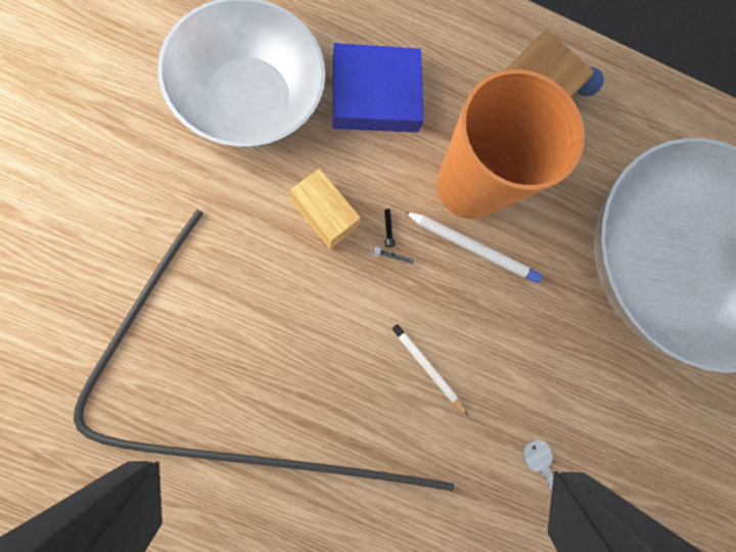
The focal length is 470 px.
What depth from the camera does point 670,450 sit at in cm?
41.1

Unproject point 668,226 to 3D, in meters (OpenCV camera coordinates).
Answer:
(0.283, -0.047, 0.444)

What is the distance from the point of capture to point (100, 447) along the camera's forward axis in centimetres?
36.0

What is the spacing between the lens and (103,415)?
36.4 centimetres

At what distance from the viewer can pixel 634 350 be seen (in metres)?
0.423

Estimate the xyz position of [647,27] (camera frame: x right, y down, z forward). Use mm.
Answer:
(746, -664, 1255)

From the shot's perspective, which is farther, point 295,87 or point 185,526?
point 295,87

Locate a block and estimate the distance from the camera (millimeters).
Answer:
(324, 208), 380 millimeters

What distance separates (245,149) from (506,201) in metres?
0.226

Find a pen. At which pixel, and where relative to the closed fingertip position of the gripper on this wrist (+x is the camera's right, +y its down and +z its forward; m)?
(475, 246), offset (0.097, -0.074, 0.309)

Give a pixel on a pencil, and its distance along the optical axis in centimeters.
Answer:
(427, 366), 39.2 centimeters

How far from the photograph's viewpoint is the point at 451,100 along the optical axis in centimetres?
44.4

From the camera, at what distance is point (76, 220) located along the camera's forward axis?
38.6 cm

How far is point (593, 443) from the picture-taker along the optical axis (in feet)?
1.327

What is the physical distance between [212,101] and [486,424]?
365mm

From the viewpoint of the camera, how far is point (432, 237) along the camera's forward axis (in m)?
0.419

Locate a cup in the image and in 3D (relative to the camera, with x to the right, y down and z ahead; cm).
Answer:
(509, 143), at (12.0, -11.2, 39.7)

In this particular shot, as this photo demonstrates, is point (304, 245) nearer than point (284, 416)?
No

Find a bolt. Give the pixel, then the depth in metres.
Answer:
[388,229], 0.409 metres

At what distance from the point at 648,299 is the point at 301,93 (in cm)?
36.4

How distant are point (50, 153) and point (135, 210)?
8.5cm

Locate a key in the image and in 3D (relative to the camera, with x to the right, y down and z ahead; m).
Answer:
[539, 458], at (0.143, 0.153, 0.393)
